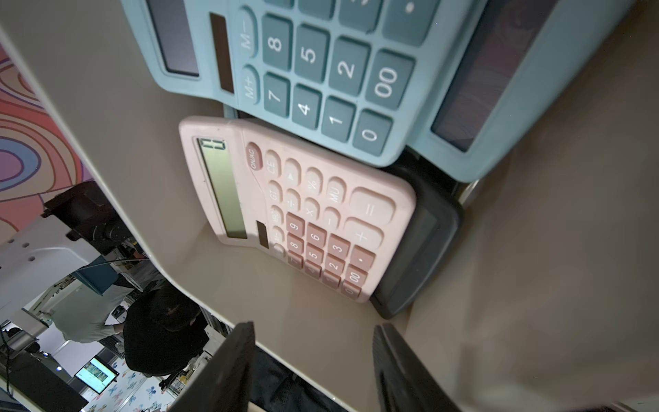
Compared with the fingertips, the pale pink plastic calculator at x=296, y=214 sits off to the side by 1.7 cm to the left.
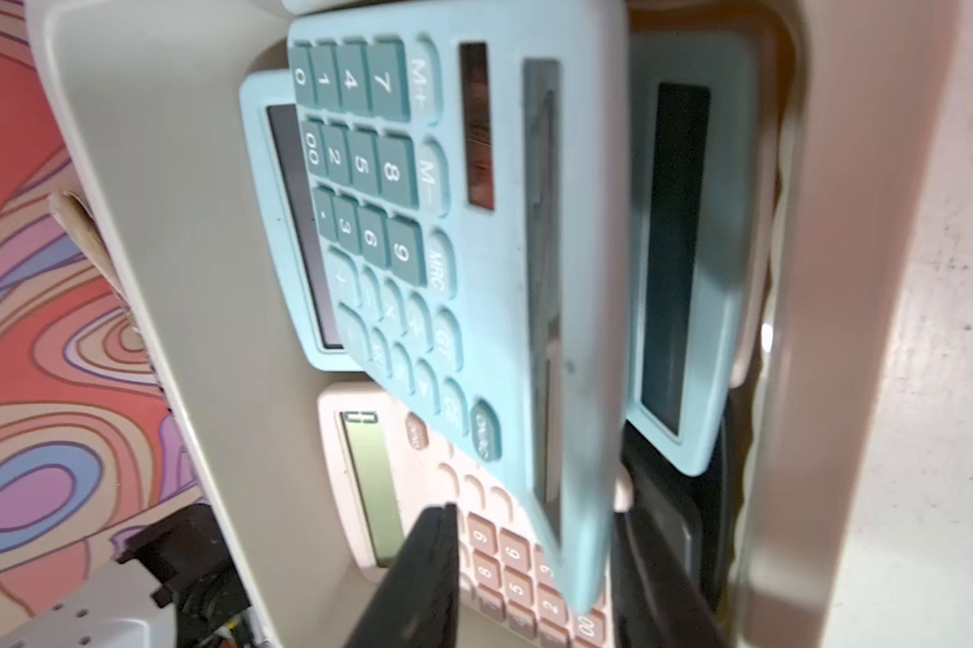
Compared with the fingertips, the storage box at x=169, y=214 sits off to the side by 13.0 cm to the left.
